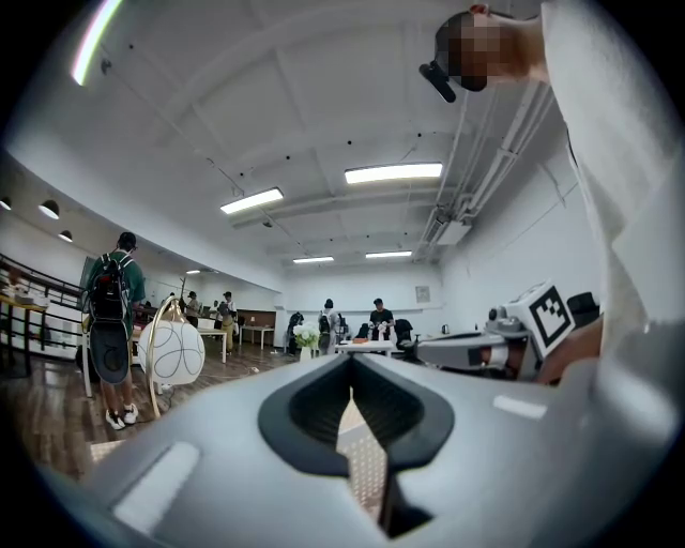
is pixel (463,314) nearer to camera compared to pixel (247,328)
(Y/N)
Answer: Y
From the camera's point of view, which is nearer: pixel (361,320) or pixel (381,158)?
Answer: pixel (381,158)
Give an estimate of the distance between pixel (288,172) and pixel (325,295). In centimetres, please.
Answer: 375 centimeters
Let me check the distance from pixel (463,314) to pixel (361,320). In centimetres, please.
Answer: 296 centimeters
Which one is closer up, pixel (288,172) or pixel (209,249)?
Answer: pixel (288,172)
